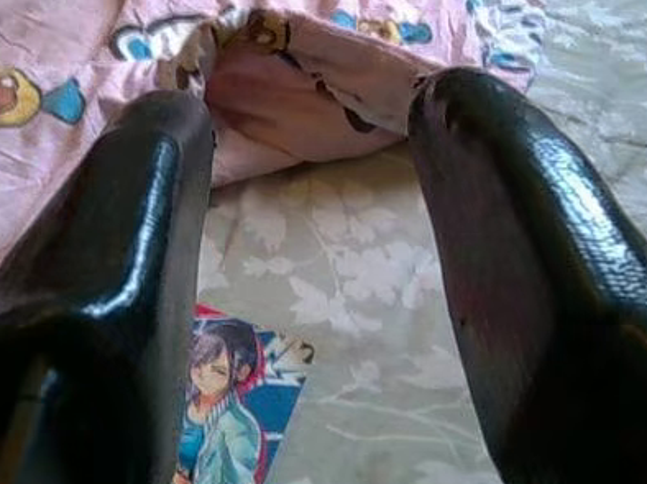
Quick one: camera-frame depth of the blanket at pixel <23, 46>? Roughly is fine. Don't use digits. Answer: Fifty-nine centimetres
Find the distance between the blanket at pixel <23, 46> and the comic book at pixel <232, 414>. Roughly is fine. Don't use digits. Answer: Forty centimetres
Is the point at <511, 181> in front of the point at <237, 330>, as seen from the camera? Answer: Yes
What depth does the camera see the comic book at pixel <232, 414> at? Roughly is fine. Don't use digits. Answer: Forty-two centimetres
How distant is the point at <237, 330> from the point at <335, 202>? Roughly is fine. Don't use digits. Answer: Sixteen centimetres
